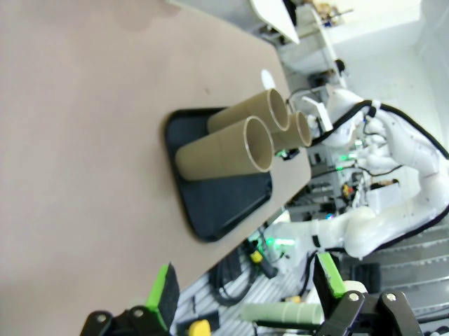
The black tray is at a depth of 21 inches.
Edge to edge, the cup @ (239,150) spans 3 inches.
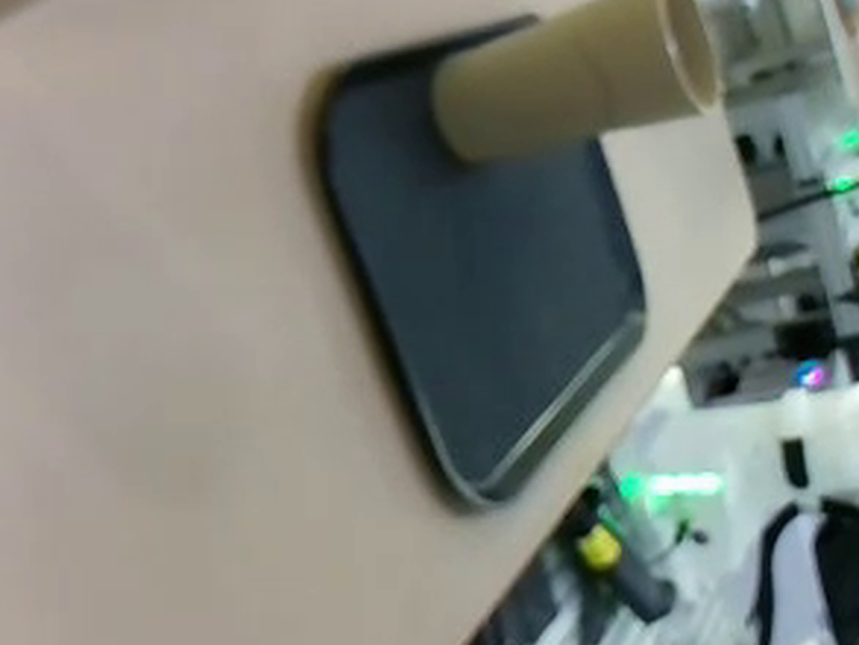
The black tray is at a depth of 26 inches.
